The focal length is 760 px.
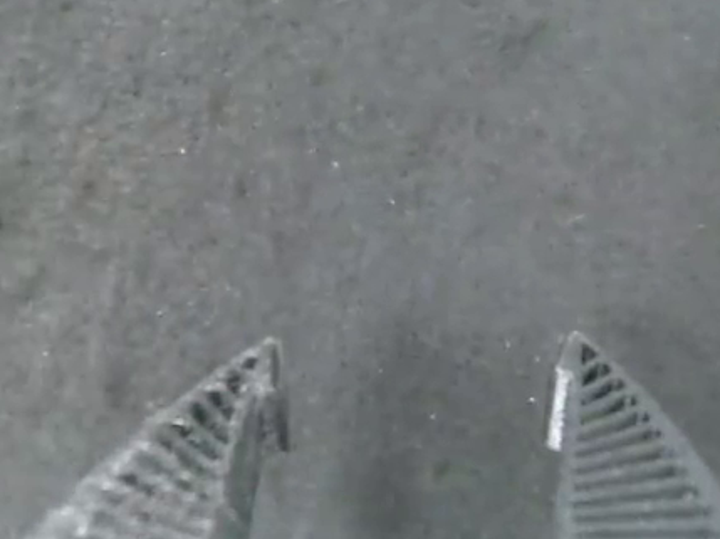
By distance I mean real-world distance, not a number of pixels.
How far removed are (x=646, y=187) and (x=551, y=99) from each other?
28 millimetres

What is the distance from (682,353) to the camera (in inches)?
6.09

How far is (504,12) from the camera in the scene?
0.172 metres

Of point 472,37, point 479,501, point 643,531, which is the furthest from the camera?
point 472,37

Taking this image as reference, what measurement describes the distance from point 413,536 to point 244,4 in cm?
11.9

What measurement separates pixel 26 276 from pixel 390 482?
85 mm

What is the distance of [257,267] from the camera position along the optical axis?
0.157 meters

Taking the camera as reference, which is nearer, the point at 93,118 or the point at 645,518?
the point at 645,518

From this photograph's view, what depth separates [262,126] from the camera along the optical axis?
0.165 m

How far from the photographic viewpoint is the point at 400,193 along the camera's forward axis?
16.1 cm

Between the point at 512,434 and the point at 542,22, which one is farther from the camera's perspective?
the point at 542,22

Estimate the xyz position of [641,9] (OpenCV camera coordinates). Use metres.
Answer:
(0.064, -0.059, 0.173)

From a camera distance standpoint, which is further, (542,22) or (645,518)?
(542,22)

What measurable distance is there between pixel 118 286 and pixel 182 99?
43mm

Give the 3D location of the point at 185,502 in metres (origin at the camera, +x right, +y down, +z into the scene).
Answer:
(-0.021, 0.029, 0.094)

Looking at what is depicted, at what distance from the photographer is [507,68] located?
16.9cm

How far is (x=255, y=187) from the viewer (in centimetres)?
16.1

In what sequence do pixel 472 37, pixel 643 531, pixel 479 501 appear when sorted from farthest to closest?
pixel 472 37 → pixel 479 501 → pixel 643 531

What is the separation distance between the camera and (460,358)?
15.3 centimetres

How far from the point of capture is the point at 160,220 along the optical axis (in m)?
0.159

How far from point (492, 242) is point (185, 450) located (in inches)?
3.24

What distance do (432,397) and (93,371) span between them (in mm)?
68

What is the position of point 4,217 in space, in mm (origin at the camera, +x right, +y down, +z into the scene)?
(-74, -11, 160)
